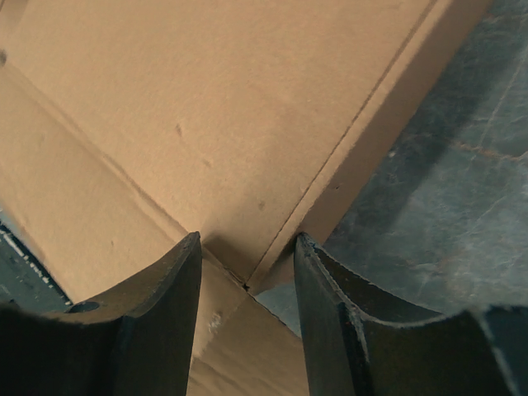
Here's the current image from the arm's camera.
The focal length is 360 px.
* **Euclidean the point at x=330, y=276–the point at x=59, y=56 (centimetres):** 20.1
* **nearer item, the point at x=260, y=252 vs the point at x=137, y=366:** point at x=137, y=366
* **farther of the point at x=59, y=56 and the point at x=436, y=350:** point at x=59, y=56
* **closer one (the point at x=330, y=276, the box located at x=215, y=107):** point at x=330, y=276
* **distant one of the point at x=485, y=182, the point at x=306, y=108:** point at x=485, y=182
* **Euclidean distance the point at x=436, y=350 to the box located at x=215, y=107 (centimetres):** 13.6
